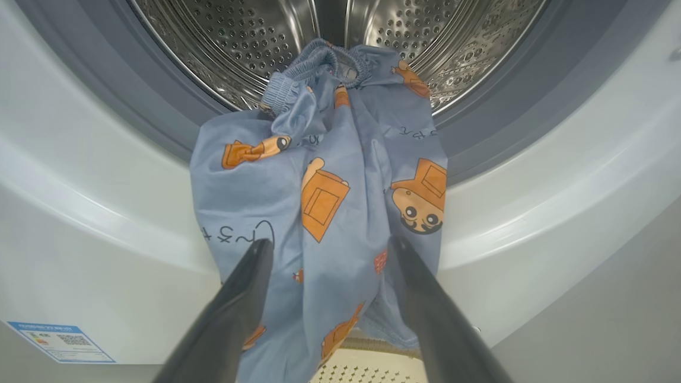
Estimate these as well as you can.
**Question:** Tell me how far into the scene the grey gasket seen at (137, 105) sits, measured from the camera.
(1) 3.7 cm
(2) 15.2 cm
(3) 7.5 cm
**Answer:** 2

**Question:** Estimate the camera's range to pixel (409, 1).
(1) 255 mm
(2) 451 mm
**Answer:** 2

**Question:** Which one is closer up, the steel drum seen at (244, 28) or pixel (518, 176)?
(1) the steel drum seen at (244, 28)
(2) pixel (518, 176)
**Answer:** 2

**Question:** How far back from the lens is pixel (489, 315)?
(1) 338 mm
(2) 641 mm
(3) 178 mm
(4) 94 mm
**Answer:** 1

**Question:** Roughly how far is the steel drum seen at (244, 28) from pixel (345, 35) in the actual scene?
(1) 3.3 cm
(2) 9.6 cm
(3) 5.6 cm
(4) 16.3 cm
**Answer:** 4

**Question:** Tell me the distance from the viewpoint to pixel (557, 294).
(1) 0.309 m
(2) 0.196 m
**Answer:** 1

